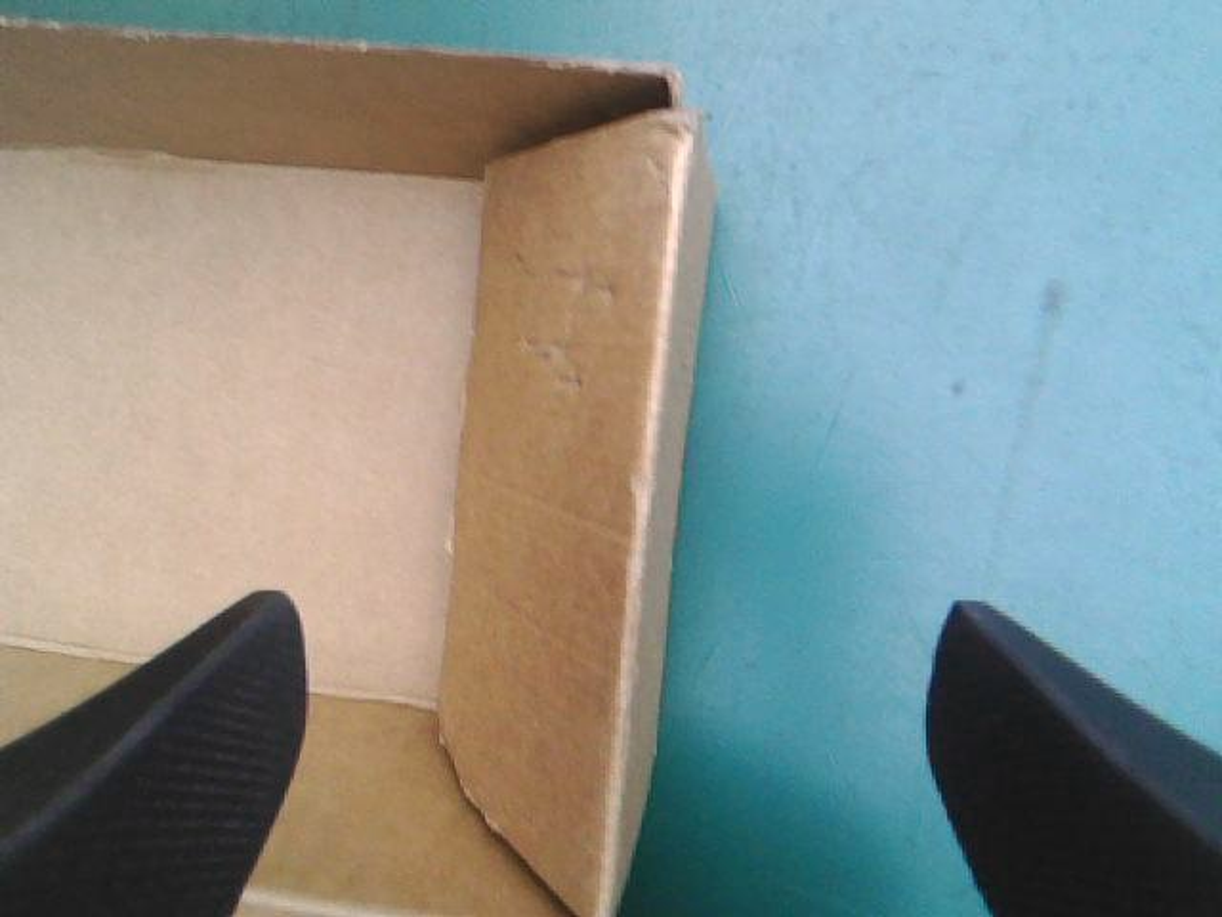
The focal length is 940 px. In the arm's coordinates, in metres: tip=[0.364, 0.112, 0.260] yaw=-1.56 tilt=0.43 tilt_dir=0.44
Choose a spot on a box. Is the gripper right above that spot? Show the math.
Box: pixel (350, 306)
Spot straight below the gripper: (714, 531)
Offset right in the picture ≈ -0.121 m
Offset up in the picture ≈ 0.070 m
Picture right, in the arm's axes = (cos(yaw), sin(yaw)) = (cos(-1.56), sin(-1.56)) = (0.011, -1.000)
Picture up, in the arm's axes = (-sin(yaw), cos(yaw)) = (1.000, 0.011)
Move = offset right × picture right + offset up × picture up = -0.121 × (0.011, -1.000) + 0.070 × (1.000, 0.011) = (0.069, 0.122) m
Target = tip + move = (0.364, 0.112) + (0.069, 0.122) = (0.433, 0.234) m
Distance to move = √(0.069² + 0.122²) = 0.140 m
Lined up (within 0.02 m)? 0.140 ≥ 0.02, so no
